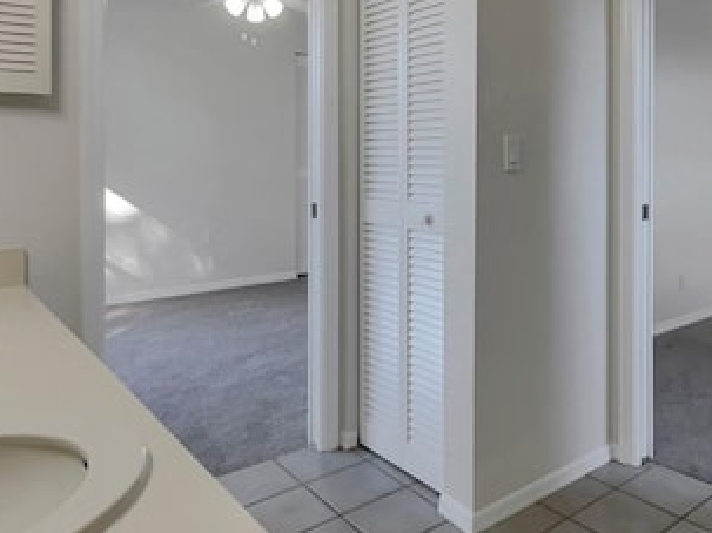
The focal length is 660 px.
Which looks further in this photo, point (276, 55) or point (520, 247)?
point (276, 55)

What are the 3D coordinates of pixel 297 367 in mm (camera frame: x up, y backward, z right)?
(-569, -3903, -285)

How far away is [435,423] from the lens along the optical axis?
7.59ft

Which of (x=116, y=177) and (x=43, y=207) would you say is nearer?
(x=43, y=207)

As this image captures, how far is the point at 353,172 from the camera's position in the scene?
265cm

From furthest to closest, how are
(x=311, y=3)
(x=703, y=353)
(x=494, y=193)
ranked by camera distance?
(x=703, y=353)
(x=311, y=3)
(x=494, y=193)

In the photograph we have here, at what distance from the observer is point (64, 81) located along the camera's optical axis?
2155 mm

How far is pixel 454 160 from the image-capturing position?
2065 mm

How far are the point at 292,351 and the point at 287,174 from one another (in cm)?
273

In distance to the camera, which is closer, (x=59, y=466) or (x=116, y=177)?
(x=59, y=466)

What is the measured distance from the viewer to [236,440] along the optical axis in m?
2.96

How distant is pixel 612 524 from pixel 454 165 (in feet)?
4.17

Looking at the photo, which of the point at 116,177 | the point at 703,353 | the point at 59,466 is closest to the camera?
the point at 59,466

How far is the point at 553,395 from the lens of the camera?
7.39 ft

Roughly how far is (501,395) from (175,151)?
4591mm

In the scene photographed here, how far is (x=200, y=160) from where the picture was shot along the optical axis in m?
6.15

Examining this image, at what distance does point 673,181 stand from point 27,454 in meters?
4.03

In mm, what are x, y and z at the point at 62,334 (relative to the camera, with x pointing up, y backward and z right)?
(-133, -1469, -549)

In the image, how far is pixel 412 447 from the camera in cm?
244

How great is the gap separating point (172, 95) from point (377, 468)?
14.3 feet

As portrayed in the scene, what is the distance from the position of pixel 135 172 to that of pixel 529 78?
175 inches

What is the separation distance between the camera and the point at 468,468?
2079 mm

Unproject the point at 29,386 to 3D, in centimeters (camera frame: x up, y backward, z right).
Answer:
(-18, -116, -48)
